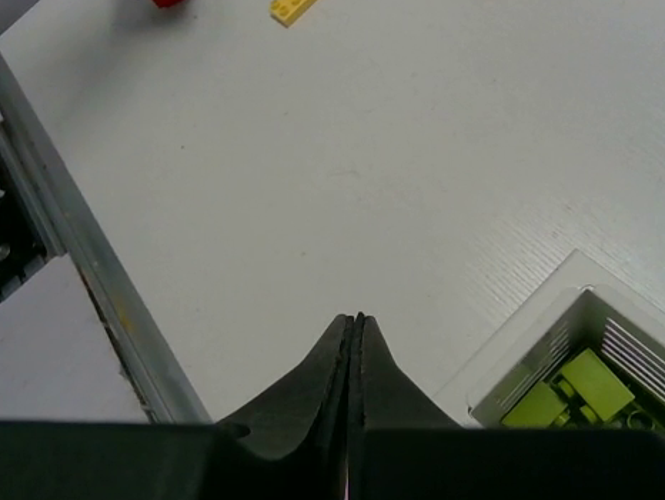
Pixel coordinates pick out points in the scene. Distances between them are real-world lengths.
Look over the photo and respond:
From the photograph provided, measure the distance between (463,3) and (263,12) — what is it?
0.212m

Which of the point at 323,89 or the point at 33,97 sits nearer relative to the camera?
the point at 323,89

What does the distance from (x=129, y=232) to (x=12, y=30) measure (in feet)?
1.371

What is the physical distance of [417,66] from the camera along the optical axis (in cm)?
48.3

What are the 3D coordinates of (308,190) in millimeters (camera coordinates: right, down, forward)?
(-19, -50, 477)

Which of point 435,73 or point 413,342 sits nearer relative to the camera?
point 413,342

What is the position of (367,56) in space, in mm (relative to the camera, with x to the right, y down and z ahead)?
(32, -174, 509)

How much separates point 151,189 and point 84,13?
313 mm

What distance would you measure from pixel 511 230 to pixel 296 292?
0.171m

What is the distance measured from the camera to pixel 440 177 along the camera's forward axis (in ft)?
1.416

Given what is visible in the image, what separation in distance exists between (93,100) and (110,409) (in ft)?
1.157

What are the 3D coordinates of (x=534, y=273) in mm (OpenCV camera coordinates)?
(139, 16, 374)

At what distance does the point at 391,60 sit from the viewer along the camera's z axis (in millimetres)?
496

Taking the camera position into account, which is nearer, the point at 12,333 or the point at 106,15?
the point at 12,333

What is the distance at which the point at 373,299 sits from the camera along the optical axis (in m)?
0.415

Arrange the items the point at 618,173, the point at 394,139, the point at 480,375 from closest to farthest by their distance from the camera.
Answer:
the point at 480,375
the point at 618,173
the point at 394,139

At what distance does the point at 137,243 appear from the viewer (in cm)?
53.2

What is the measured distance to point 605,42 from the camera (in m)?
0.421

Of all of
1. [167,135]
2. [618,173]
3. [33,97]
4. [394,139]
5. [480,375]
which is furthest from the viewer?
[33,97]

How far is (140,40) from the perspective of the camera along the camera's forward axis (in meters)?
0.651

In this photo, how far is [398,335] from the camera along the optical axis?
0.396 m

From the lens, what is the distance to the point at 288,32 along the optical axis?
56.1 centimetres

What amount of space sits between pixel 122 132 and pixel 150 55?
9.8 cm
